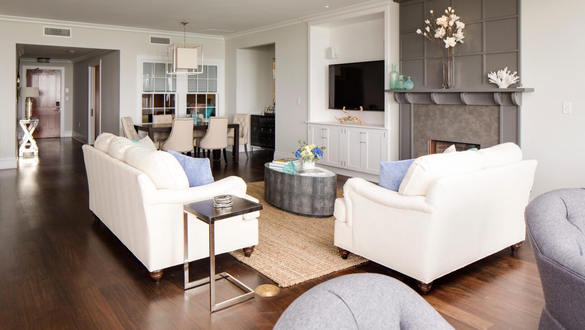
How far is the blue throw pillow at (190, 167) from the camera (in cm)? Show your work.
Endpoints: (167, 151), (214, 181)
True size: about 41.3 cm
Apparent size = sqrt((214 - 167)^2 + (181 - 151)^2) = 56 px
Focal length: about 460 px
Depth = focal length * true size / apparent size = 460 * 41.3 / 56 = 339.2 cm
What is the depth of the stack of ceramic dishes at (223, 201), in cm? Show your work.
Endpoints: (212, 201), (232, 201)
True size: about 12.4 cm
Apparent size = 232 - 212 = 20 px
Depth = focal length * true size / apparent size = 460 * 12.4 / 20 = 285.2 cm
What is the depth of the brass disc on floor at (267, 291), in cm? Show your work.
Endpoints: (254, 290), (280, 290)
True size: about 16.9 cm
Apparent size = 280 - 254 = 26 px
Depth = focal length * true size / apparent size = 460 * 16.9 / 26 = 299.0 cm
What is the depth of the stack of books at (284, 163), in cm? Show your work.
Endpoints: (269, 163), (302, 166)
True size: about 38.2 cm
Apparent size = sqrt((302 - 269)^2 + (166 - 163)^2) = 33 px
Depth = focal length * true size / apparent size = 460 * 38.2 / 33 = 532.5 cm
